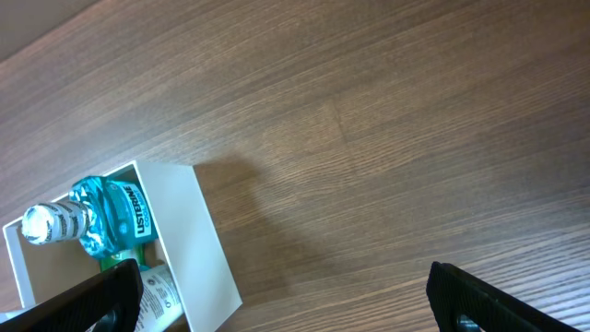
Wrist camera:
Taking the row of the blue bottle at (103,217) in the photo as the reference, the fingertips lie below it.
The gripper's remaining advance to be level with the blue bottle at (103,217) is 0.14 m.
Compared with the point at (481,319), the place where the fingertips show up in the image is higher.
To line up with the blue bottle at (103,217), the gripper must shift left.
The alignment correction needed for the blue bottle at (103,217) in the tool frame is 0.17 m to the left and 0.08 m down.
